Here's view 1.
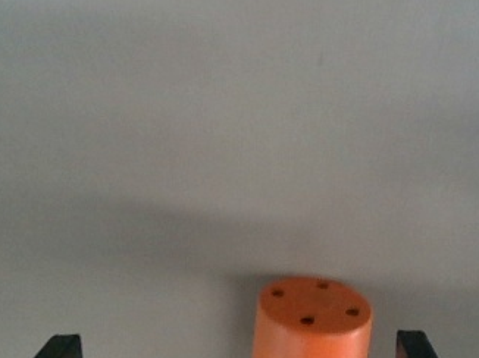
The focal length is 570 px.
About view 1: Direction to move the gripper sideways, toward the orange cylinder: right.
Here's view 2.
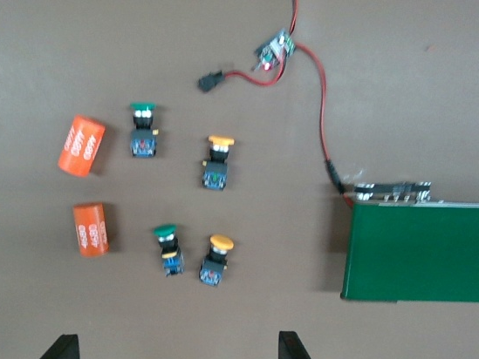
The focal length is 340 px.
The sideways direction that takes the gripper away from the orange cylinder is right.
